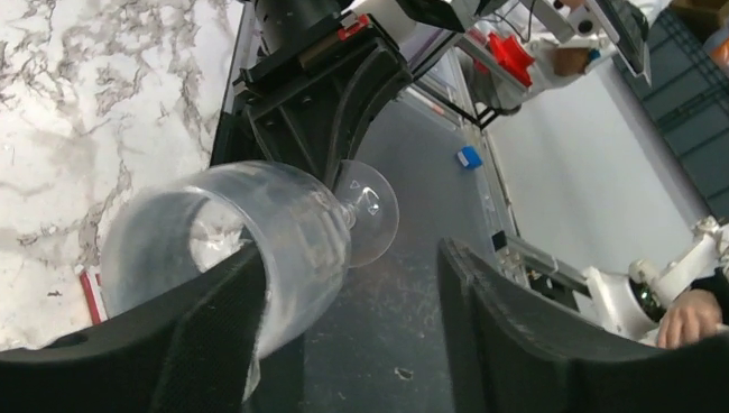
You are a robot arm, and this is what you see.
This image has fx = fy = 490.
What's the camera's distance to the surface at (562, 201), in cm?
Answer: 251.4 centimetres.
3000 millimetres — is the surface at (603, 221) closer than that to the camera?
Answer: Yes.
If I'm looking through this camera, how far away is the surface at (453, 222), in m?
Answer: 0.801 metres.
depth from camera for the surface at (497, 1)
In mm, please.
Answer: 549 millimetres.
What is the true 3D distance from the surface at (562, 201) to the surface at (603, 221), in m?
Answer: 0.246 metres.
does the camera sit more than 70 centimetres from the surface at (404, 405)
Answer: No.
